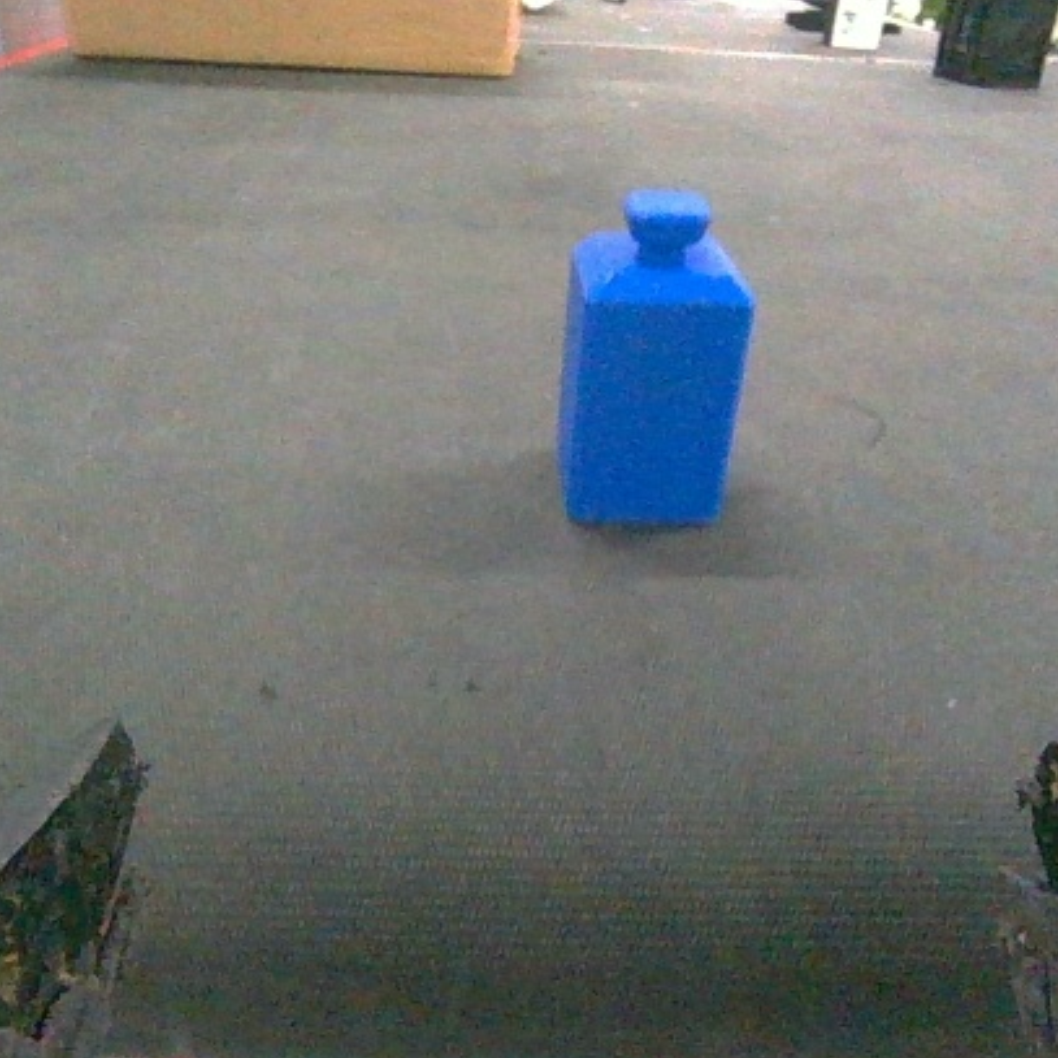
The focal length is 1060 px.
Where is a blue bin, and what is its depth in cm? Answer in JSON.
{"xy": [664, 310], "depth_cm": 27.8}
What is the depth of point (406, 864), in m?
0.219
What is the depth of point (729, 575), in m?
0.293
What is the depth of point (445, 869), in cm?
21.8
